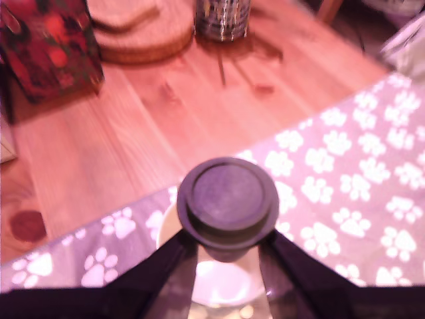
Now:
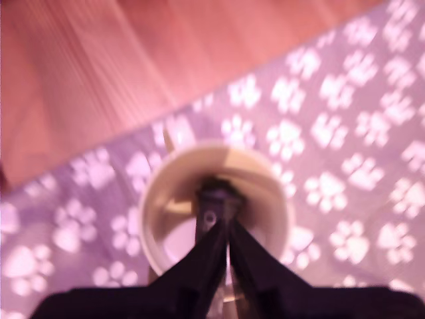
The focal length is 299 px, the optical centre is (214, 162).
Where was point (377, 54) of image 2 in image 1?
[350, 132]
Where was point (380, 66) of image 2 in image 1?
[354, 140]
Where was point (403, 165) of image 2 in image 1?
[388, 215]
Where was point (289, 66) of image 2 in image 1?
[277, 142]
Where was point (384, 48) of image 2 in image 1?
[356, 127]
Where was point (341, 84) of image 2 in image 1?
[323, 154]
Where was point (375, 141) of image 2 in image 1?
[359, 197]
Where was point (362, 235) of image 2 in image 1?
[360, 278]
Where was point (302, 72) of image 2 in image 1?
[289, 147]
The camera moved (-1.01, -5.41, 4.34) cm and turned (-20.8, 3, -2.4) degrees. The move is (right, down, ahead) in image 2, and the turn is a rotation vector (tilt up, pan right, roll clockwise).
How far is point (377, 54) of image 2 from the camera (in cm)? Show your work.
Same point in image 1: (350, 132)
Lens distortion: small
Corrected for the turn = (350, 132) rotated by (20.8, -3, 2.4) degrees = (348, 21)
Parallax in y = 21 - 54 = -33 px
Pixels from centre = 21 - 162 = -141 px
Depth = (focal length * move down - pixels from centre * move ahead) / parallax = (299 * (-5.41) - (-141) * 4.34) / (-33) = (-1617.59 - (-611.94)) / (-33) = -1005.65 / (-33) = 30.5 cm
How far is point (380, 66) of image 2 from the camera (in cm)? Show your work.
Same point in image 1: (354, 140)
Lens distortion: small
Corrected for the turn = (354, 140) rotated by (20.8, -3, 2.4) degrees = (351, 31)
Parallax in y = 31 - 66 = -35 px
Pixels from centre = 31 - 162 = -131 px
Depth = (focal length * move down - pixels from centre * move ahead) / parallax = (299 * (-5.41) - (-131) * 4.34) / (-35) = (-1617.59 - (-568.54)) / (-35) = -1049.05 / (-35) = 30.0 cm
